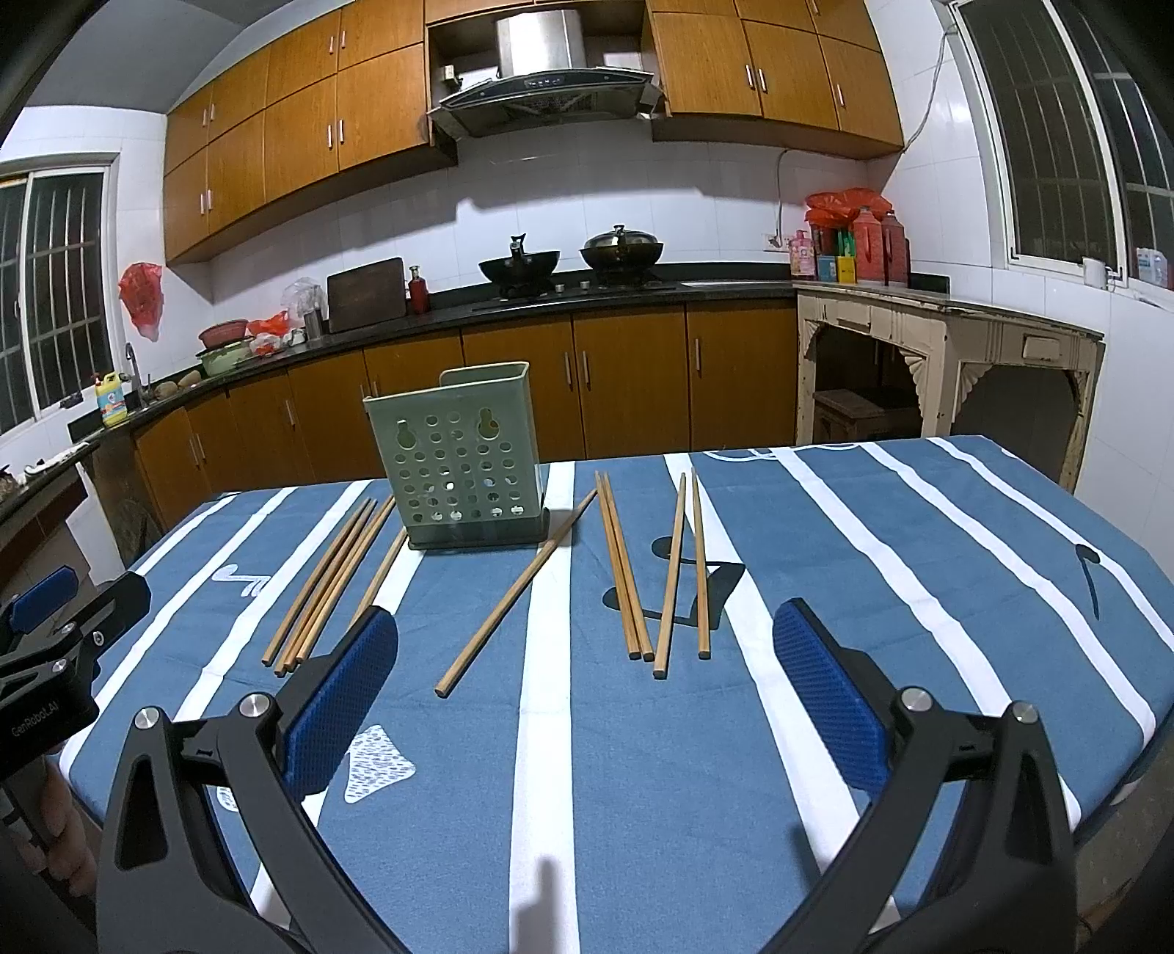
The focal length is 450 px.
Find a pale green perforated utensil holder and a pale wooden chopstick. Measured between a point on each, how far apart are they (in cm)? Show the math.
Pale green perforated utensil holder: at (458, 448), depth ~ 35.4 cm
Pale wooden chopstick: at (698, 531), depth ~ 37.8 cm
Difference across the image ~ 21.0 cm
Depth difference = 37.8 - 35.4 = 2.4 cm
Distance = sqrt(difference across the image**2 + depth difference**2) = sqrt(21.0**2 + 2.4**2) = 21.1 cm
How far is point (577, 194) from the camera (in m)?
1.749
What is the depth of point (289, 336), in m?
1.878
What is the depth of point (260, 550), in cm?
40.7
